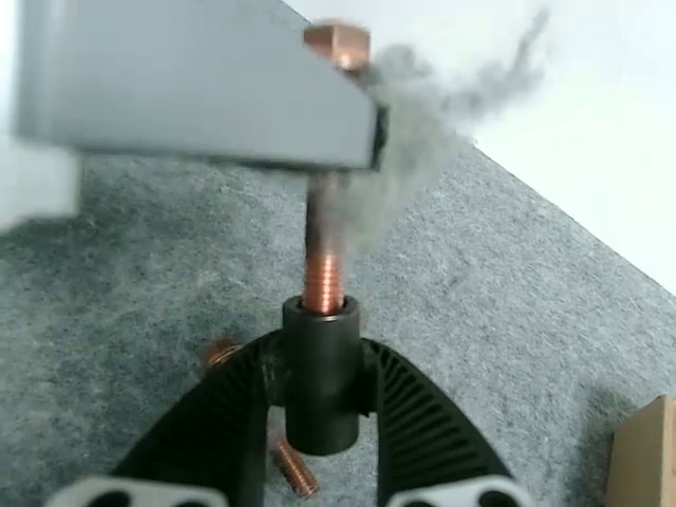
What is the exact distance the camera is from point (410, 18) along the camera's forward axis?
1.477ft

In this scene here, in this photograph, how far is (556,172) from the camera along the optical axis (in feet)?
1.405

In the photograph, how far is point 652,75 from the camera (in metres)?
0.363

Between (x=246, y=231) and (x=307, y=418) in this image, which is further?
(x=246, y=231)

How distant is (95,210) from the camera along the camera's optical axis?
240mm

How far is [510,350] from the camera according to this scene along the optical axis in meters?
0.287

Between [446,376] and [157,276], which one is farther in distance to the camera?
[446,376]

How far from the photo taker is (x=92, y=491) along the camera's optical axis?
2.67 inches

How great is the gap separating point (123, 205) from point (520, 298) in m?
0.253

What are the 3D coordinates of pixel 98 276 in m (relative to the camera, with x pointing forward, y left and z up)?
(0.217, 0.114, -0.010)

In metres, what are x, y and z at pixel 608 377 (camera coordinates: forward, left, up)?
(0.305, -0.165, -0.079)

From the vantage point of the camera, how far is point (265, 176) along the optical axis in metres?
0.308

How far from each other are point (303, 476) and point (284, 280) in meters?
0.102

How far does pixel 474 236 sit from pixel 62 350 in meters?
0.271

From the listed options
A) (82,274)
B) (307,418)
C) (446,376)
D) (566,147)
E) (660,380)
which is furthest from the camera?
(566,147)

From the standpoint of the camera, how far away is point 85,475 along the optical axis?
0.540 feet

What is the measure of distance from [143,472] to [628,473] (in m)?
0.242

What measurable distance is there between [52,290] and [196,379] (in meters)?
0.073

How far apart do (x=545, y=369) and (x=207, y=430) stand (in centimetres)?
24.9

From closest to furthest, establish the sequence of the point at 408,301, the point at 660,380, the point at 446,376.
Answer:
the point at 446,376 → the point at 408,301 → the point at 660,380

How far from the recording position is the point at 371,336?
25.2 centimetres

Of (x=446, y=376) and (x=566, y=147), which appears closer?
(x=446, y=376)

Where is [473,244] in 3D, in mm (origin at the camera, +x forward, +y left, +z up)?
(348, -90, 7)
